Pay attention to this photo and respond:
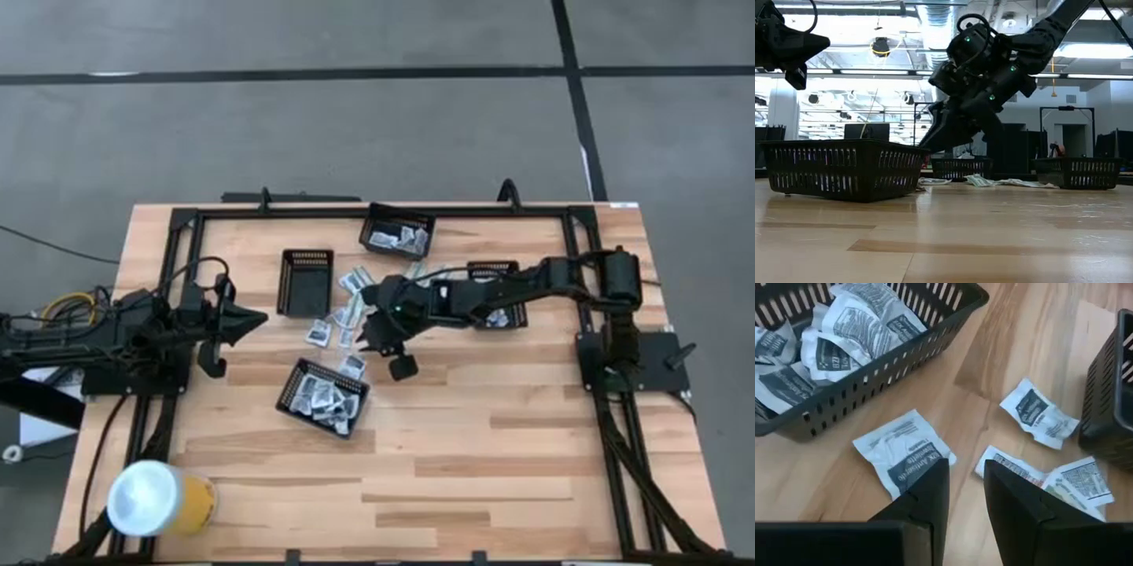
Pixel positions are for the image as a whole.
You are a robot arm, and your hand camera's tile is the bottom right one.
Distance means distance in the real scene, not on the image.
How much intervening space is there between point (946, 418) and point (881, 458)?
0.06 m

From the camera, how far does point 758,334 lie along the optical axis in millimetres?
159

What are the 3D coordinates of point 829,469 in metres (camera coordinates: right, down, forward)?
(-0.067, 0.027, 0.149)

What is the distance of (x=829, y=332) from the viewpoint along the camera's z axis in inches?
6.20

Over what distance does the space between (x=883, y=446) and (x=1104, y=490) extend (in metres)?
0.14

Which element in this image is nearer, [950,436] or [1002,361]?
[950,436]

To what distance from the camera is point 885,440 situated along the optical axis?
156 millimetres

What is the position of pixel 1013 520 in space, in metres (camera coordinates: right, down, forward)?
(0.020, 0.028, 0.073)

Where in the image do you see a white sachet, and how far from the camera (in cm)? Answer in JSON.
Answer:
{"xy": [901, 452], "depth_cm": 15.5}

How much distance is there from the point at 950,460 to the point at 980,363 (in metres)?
0.09

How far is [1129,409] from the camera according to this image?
8.67 inches

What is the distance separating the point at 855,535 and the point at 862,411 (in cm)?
14.4

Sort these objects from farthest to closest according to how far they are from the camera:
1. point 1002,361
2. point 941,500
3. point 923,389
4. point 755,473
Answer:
point 1002,361
point 923,389
point 755,473
point 941,500

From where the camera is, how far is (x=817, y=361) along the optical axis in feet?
0.51

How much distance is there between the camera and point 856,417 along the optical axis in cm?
16.7

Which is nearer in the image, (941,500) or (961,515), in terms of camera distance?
(941,500)

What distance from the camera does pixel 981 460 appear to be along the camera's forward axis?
0.17m

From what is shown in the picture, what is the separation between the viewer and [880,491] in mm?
149
